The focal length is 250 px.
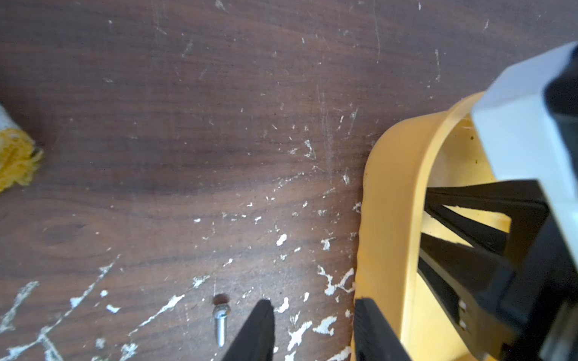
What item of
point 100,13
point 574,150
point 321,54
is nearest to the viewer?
point 574,150

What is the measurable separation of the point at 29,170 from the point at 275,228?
0.382 feet

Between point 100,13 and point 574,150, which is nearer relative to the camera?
point 574,150

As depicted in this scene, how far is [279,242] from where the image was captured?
0.164 metres

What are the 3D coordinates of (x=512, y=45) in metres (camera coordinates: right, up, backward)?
(0.189, 0.107, -0.194)

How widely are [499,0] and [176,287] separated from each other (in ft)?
0.989

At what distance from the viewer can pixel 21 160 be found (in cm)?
11.6

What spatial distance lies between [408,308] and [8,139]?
0.178 m

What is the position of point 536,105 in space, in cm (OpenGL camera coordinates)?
(6.2, 1.7, -5.7)

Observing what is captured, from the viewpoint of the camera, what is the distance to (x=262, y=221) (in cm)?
15.9

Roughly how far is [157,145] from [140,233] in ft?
0.145

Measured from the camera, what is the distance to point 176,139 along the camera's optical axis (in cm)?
13.9

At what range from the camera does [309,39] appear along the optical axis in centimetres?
14.9

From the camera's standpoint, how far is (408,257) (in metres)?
0.113

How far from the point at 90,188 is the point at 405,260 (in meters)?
0.153

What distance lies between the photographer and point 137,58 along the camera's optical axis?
129 mm

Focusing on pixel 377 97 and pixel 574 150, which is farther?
pixel 377 97

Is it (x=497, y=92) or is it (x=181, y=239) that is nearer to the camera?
(x=497, y=92)

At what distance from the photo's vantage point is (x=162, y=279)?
5.86 inches

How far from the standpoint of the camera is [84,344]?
0.144m

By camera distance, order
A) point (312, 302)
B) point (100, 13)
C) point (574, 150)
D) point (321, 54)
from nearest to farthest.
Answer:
1. point (574, 150)
2. point (100, 13)
3. point (321, 54)
4. point (312, 302)

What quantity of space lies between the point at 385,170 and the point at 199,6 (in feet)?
0.417

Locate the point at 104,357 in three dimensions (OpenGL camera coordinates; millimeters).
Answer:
(-96, -87, -147)
